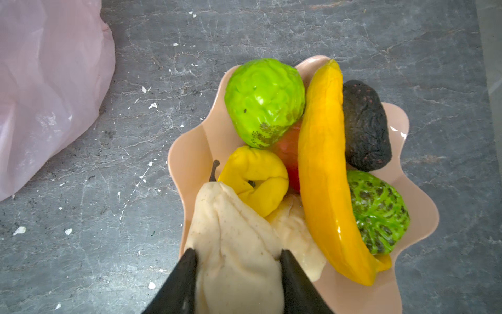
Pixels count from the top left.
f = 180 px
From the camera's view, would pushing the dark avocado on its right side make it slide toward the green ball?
yes

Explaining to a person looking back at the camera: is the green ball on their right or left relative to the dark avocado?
right

